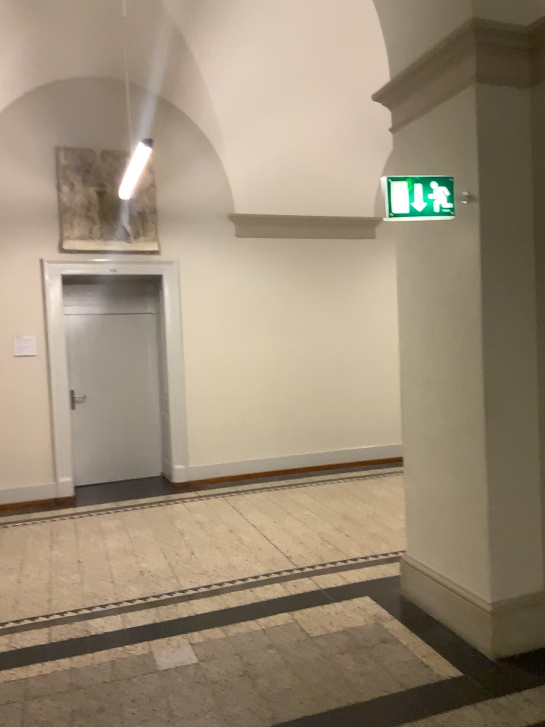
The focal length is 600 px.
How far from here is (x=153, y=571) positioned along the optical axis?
13.4 feet

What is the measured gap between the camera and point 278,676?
2.80m

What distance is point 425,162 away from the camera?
330 centimetres

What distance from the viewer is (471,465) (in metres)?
3.07

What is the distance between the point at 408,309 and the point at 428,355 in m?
0.35

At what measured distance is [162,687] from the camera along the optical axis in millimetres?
2725

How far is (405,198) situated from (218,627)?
2483 mm

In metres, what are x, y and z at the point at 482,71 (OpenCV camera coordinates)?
(1.02, -1.37, 2.89)

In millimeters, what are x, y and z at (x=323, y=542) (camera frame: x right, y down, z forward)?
(394, 1409, 4535)

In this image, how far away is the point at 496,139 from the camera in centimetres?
294

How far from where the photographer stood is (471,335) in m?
3.04

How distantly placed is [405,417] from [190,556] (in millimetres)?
1896

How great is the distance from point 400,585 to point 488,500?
1164 millimetres

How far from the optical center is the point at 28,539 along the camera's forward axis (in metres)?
4.74

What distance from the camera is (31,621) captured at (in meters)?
3.44

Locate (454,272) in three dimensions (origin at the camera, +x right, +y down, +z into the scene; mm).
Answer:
(945, -428, 3109)

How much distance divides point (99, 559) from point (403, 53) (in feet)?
12.6

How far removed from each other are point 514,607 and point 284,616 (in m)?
1.25
